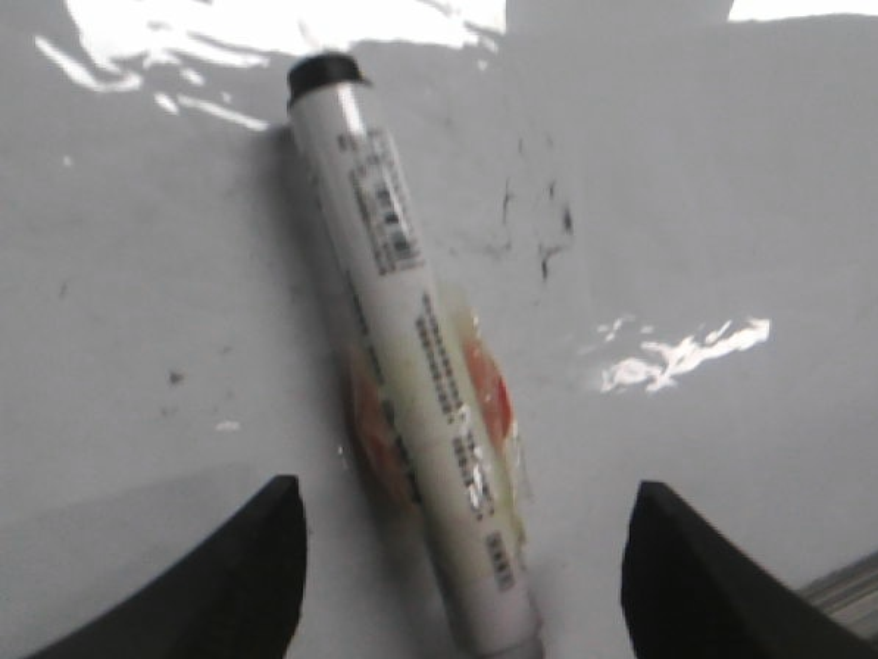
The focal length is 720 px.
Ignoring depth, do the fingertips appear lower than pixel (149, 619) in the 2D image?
No.

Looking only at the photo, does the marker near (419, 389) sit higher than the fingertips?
Yes.

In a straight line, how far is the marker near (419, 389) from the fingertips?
The marker near (419, 389) is located 25 mm from the end effector's fingertips.

